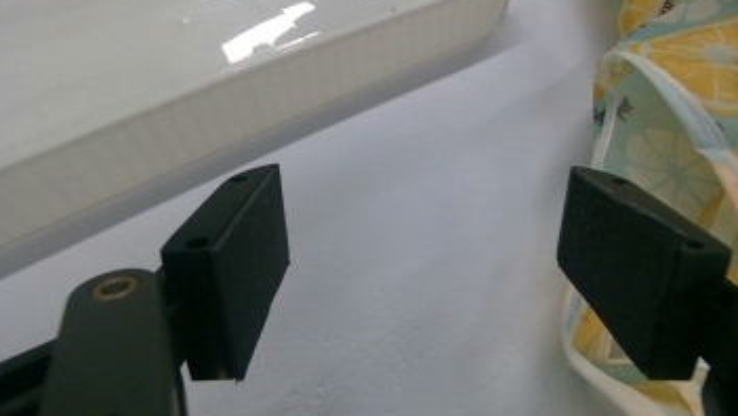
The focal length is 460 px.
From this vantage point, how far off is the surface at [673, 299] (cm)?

That's 7.1 cm.

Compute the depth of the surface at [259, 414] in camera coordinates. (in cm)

14.8 cm or so.

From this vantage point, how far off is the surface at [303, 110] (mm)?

I'd say 215 mm.

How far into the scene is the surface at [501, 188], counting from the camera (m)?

The depth is 0.193 m.

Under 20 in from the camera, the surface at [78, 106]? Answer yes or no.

yes

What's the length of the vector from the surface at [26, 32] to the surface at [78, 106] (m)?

Around 0.075 m.

